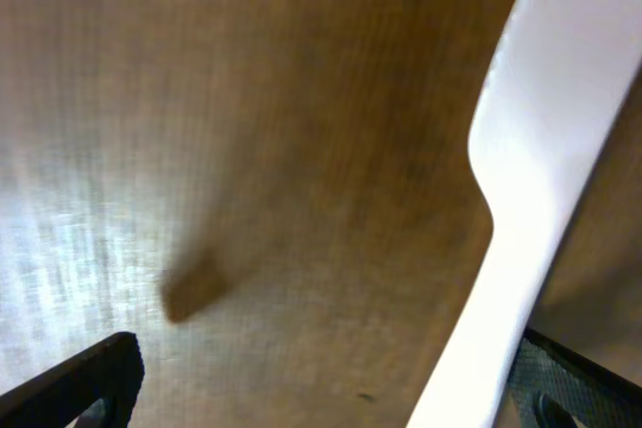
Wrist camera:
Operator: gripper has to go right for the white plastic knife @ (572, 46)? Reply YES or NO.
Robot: YES.
